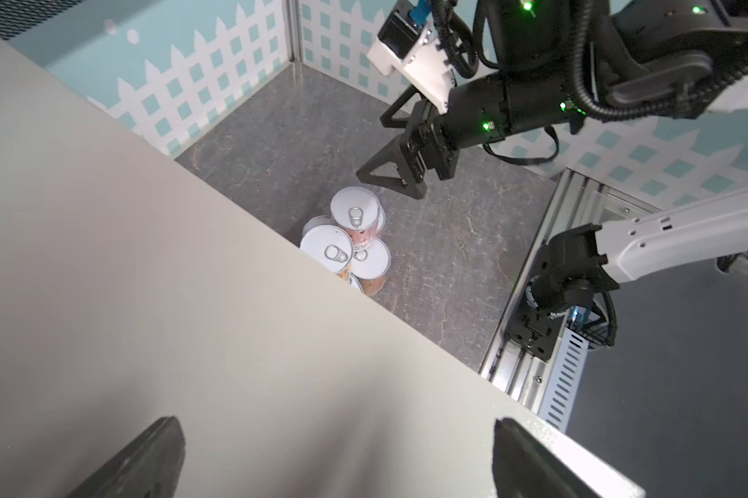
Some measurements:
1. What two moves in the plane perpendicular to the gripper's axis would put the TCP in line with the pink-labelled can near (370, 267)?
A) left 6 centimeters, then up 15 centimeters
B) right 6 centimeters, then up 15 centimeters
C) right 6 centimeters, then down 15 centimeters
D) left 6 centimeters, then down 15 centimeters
C) right 6 centimeters, then down 15 centimeters
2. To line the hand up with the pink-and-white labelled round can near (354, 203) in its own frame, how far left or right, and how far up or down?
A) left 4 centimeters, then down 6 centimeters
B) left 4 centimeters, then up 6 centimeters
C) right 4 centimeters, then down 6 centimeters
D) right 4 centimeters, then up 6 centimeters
C) right 4 centimeters, then down 6 centimeters
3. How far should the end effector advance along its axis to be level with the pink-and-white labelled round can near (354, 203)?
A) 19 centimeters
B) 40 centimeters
B) 40 centimeters
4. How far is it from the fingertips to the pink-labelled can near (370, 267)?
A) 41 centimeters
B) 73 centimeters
A) 41 centimeters
